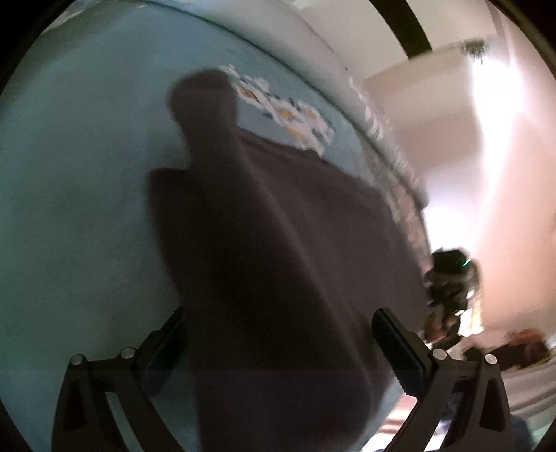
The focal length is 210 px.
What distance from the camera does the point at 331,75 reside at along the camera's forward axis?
365 millimetres

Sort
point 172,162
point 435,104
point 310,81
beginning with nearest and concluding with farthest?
point 172,162
point 310,81
point 435,104

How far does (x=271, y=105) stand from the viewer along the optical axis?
24.6 cm

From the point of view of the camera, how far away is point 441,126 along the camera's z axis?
71.64 inches

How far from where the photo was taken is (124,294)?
0.09m

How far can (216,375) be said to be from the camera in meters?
0.10

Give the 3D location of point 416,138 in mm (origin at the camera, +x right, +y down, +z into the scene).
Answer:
(1766, -1366, 2104)

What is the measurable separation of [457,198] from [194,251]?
2.57 metres

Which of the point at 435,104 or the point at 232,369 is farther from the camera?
the point at 435,104

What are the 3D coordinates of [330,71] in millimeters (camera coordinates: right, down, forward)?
(115, -398, 363)

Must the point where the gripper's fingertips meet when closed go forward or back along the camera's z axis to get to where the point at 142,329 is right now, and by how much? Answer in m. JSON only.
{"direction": "back", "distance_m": 0.038}

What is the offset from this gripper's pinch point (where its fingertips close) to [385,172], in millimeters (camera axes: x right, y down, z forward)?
(330, -257, 458)

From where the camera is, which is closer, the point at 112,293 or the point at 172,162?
the point at 112,293

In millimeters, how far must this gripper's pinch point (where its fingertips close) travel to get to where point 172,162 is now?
121

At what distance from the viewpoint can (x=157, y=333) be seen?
0.08m

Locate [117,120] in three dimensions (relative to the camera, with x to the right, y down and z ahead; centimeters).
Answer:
(-11.9, -9.0, 10.0)

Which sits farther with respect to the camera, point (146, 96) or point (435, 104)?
point (435, 104)

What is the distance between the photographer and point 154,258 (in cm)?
10.9

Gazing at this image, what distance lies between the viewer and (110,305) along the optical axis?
8.3 cm

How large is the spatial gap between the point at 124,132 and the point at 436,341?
527 millimetres

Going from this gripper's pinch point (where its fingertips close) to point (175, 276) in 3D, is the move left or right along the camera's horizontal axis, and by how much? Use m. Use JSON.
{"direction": "left", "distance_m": 0.062}

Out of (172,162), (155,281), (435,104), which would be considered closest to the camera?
(155,281)

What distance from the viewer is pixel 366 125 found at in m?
0.50

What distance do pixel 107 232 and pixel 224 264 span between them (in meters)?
0.07

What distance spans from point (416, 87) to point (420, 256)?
124.46 inches

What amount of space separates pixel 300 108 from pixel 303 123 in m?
0.04
